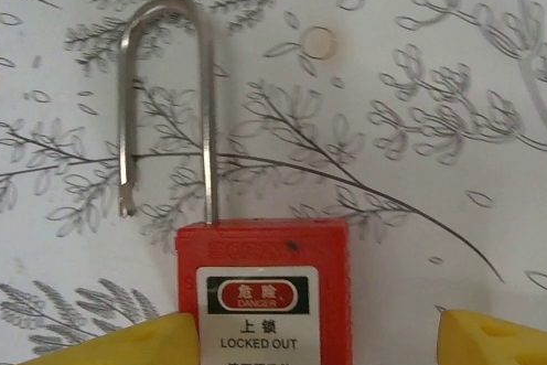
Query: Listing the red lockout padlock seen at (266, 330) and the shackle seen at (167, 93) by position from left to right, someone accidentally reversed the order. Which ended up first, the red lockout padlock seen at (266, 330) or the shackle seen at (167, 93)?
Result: the red lockout padlock
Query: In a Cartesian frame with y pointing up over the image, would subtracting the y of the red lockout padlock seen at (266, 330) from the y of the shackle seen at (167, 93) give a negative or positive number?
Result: positive
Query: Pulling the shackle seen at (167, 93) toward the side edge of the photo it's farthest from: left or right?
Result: right
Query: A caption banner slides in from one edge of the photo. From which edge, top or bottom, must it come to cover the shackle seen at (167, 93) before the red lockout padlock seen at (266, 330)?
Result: top
